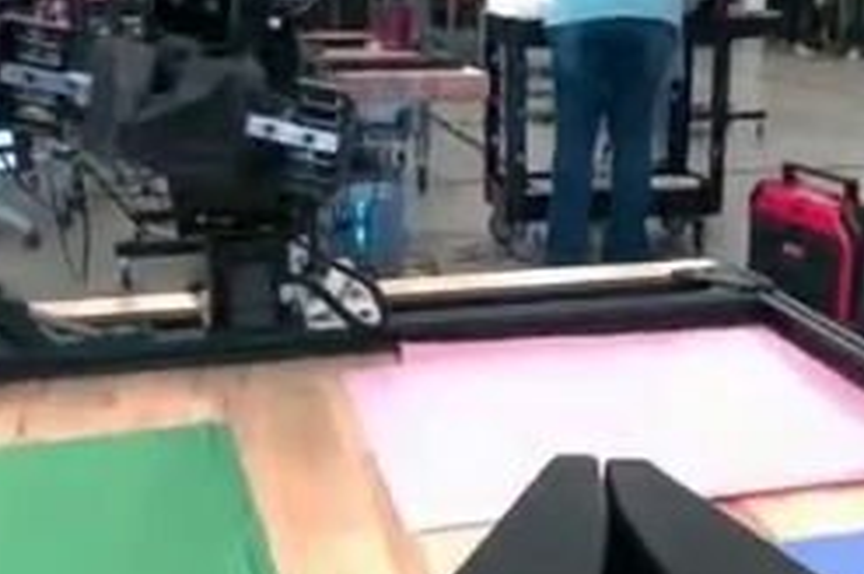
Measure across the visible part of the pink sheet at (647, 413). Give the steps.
Actual span ~ 30.1 cm
Edge pixels: (371, 444), (858, 390)
Apparent span = sqrt((858 - 371)**2 + (444 - 390)**2) = 490 px
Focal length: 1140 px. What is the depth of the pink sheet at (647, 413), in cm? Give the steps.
Distance from the camera = focal length * actual span / apparent span = 1140 * 30.1 / 490 = 70.0 cm
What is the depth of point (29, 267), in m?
3.502
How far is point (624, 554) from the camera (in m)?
0.088
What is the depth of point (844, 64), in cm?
477.5
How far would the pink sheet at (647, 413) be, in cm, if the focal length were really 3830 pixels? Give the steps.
Distance from the camera = focal length * actual span / apparent span = 3830 * 30.1 / 490 = 235.3 cm
